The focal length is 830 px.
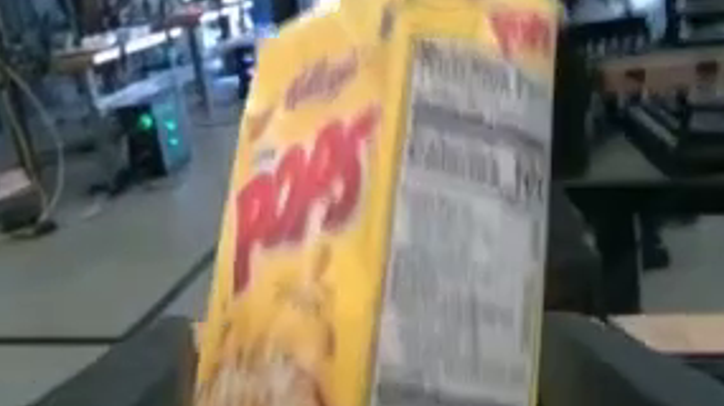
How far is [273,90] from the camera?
0.647 ft

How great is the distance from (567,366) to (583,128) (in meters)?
0.184

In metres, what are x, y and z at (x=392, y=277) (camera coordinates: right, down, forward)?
(0.005, 0.013, 0.145)

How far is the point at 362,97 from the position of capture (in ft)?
0.532

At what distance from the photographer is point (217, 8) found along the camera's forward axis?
5.349m

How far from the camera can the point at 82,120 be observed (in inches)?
186.13

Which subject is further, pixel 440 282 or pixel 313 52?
pixel 313 52

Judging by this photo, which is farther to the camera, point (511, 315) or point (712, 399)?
point (511, 315)

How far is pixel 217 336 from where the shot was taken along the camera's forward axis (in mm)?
185

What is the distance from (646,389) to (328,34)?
11.7 cm

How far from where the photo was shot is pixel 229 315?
7.21 inches

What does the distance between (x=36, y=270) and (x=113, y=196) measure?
104.8 cm

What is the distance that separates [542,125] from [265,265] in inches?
2.52

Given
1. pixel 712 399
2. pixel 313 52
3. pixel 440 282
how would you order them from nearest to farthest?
pixel 712 399
pixel 440 282
pixel 313 52

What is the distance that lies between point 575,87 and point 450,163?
0.427 ft

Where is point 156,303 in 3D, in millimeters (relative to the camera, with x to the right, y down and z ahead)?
(-789, 382, 3077)

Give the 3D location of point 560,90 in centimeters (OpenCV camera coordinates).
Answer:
(6.3, -3.6, 27.1)

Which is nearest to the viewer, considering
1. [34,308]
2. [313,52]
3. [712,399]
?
[712,399]

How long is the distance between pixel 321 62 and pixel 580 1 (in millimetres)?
137

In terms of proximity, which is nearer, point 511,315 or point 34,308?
point 511,315

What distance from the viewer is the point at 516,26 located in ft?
0.544

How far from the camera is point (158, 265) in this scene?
3460 mm

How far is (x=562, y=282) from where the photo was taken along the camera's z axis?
48.7 centimetres
